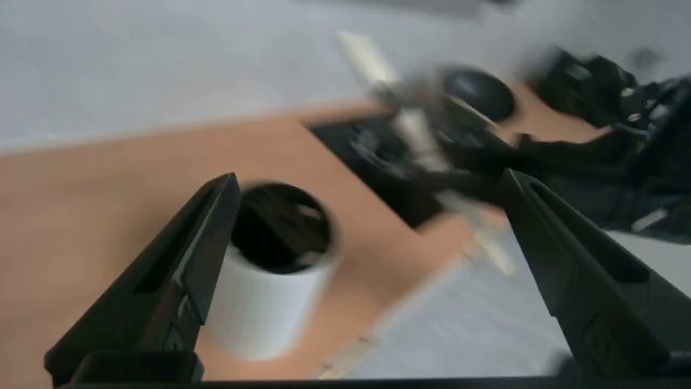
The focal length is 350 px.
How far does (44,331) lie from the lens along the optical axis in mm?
410

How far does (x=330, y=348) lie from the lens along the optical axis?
0.53m

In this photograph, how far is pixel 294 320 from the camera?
43.1cm

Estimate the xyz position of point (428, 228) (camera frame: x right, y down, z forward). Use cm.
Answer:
(19.9, 7.0, 82.6)

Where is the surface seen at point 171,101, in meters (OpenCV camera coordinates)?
(-0.370, -0.210, 0.745)

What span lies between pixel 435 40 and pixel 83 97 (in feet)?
3.05

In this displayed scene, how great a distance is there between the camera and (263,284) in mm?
364

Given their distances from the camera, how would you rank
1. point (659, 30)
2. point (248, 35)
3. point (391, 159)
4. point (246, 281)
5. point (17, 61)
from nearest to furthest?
point (246, 281)
point (17, 61)
point (248, 35)
point (391, 159)
point (659, 30)

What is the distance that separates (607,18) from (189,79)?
4.928 feet

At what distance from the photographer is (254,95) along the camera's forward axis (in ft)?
2.82

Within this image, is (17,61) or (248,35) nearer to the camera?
(17,61)

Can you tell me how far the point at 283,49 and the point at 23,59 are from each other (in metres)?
0.47

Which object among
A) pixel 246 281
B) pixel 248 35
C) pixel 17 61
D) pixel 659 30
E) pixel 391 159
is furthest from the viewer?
pixel 659 30

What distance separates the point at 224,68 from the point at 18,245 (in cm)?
49.0

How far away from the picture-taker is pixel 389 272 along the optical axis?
2.245 ft

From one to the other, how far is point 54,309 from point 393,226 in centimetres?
59.7

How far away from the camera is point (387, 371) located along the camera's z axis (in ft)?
4.43

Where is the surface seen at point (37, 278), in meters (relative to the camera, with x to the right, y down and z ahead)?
(-0.398, 0.103, 0.447)

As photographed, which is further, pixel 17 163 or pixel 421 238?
pixel 421 238

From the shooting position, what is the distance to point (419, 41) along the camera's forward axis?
1.01 meters

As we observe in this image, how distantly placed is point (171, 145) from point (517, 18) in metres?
1.22

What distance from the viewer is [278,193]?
429mm

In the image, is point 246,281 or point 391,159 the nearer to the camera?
point 246,281
